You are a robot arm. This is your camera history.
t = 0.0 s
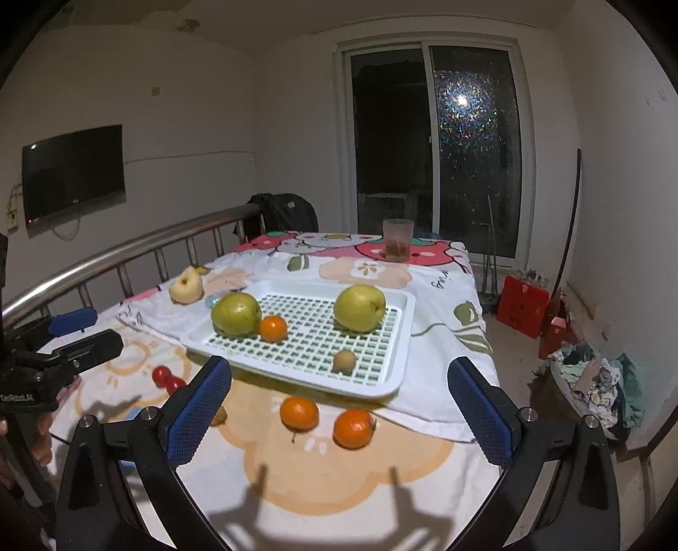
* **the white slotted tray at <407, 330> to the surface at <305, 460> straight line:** 21 cm
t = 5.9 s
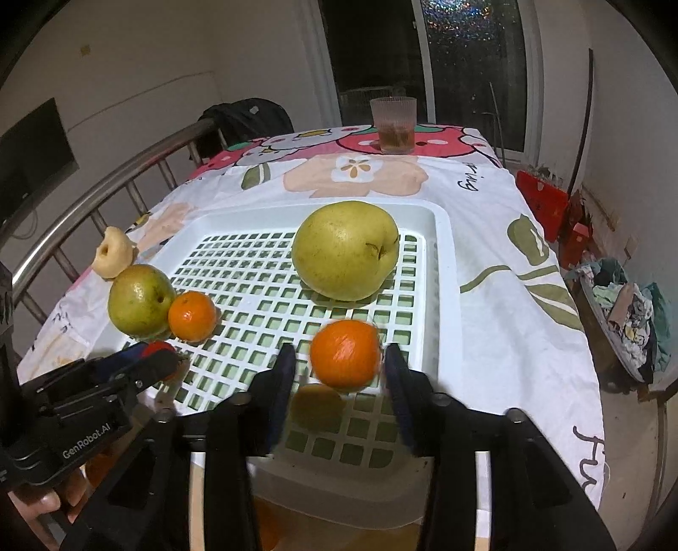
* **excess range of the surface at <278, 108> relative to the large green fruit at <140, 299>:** 78 cm
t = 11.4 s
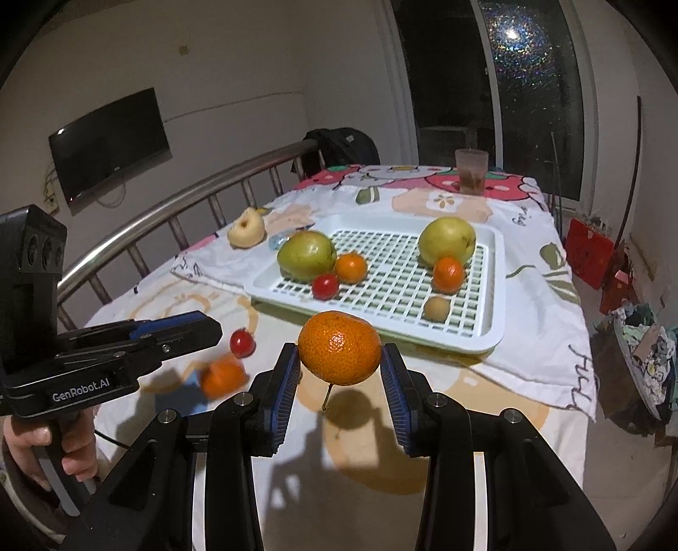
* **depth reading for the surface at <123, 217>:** 117 cm
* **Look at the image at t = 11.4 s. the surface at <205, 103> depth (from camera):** 136 cm
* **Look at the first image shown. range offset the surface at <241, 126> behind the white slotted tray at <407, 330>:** 173 cm
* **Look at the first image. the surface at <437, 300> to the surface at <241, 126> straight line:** 246 cm
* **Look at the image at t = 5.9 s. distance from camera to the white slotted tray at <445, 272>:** 16 cm
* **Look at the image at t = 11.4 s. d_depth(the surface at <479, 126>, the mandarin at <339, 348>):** 144 cm
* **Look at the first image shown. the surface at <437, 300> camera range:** 48 cm
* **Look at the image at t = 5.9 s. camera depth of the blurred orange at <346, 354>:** 12 cm
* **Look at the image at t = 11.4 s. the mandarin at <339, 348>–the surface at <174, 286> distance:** 46 cm
